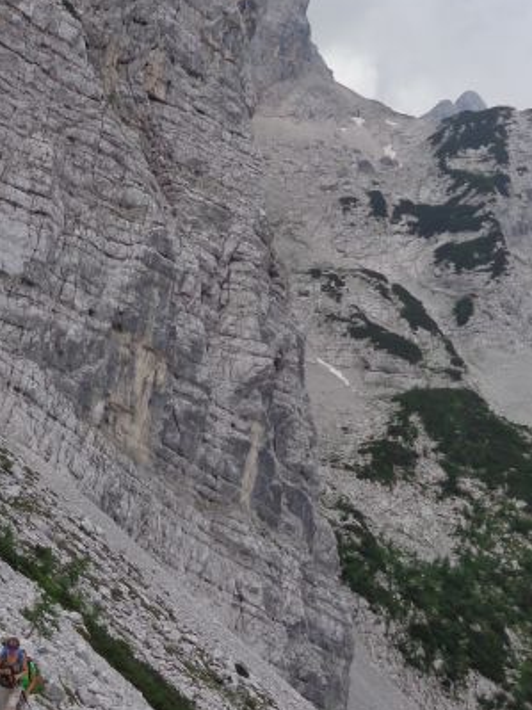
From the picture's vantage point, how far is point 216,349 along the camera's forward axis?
7106cm

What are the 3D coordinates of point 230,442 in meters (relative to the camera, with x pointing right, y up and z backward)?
(-2.89, -6.39, -67.52)

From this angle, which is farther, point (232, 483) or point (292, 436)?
point (292, 436)

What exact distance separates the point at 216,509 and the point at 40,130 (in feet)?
97.8

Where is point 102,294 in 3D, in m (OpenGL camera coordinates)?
(-11.42, 4.22, -61.59)

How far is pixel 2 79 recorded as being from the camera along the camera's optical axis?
206ft

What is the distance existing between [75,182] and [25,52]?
35.5ft

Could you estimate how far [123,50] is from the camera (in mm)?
76379

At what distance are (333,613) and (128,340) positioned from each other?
28.2 m

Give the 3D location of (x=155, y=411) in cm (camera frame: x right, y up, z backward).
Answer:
(-795, -396, -6355)

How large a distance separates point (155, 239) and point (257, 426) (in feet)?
52.7

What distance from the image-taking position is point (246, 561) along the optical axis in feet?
212

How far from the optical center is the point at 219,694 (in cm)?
3962

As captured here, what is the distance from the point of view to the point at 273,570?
66.4 meters

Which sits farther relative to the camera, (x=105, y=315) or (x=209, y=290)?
(x=209, y=290)

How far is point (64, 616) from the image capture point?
28211 mm

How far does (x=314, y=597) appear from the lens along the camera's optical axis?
72.1 m

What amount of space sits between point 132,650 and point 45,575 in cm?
487

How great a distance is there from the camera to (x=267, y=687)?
46554 mm

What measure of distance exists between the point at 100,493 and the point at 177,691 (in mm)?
21587
